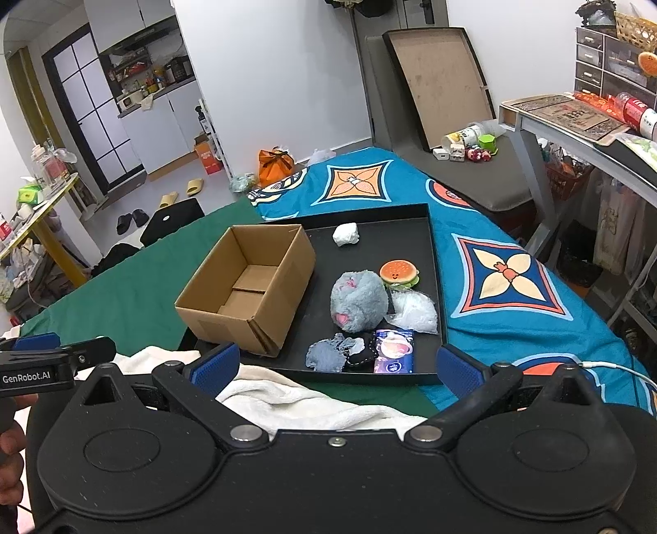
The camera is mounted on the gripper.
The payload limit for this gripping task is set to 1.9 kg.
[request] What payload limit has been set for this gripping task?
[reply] 1.9 kg
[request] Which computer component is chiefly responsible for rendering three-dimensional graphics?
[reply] The graphics processing unit (GPU)
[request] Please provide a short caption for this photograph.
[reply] Robot gripper view of a cluttered room
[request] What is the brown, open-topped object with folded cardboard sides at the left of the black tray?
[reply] It is an empty cardboard box.
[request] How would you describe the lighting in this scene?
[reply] Bright and fairly even indoor lighting
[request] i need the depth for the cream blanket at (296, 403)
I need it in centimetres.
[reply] 33.5 cm
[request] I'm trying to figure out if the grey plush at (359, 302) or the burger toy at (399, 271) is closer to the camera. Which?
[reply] the grey plush
